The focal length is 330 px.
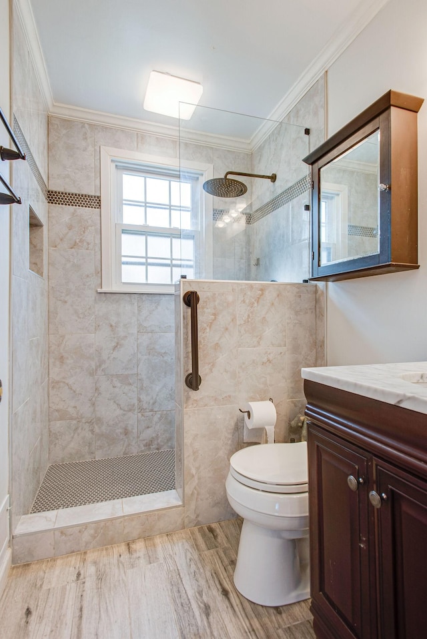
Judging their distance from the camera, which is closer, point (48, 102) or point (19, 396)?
point (19, 396)

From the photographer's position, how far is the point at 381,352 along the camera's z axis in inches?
62.5

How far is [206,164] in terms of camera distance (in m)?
2.20

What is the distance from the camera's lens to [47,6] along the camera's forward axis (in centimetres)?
166

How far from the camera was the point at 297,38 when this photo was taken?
1.85 meters

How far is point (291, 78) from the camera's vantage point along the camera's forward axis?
7.11 ft

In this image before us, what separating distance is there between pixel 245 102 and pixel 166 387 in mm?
2295

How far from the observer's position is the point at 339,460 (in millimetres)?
955

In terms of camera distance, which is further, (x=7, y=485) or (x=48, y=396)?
(x=48, y=396)

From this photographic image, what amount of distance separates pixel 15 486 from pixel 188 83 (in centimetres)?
257

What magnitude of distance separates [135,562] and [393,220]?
1917 mm

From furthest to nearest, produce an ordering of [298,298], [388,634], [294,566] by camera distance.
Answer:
[298,298] > [294,566] > [388,634]

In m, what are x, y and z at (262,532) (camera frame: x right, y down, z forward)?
(0.20, 0.87, 1.33)

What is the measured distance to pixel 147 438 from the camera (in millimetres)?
2678

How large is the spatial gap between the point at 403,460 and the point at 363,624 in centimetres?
50

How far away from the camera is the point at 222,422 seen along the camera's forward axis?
184 centimetres

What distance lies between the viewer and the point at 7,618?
1.24 meters

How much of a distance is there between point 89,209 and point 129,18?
48.2 inches

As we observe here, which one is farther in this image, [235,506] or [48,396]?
[48,396]

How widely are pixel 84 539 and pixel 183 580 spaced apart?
541 millimetres

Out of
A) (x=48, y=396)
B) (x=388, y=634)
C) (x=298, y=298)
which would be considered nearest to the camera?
(x=388, y=634)

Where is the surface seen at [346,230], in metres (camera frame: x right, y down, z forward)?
(0.67, -0.45, 1.65)

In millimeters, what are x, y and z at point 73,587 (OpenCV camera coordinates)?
(-597, 1140, 1390)
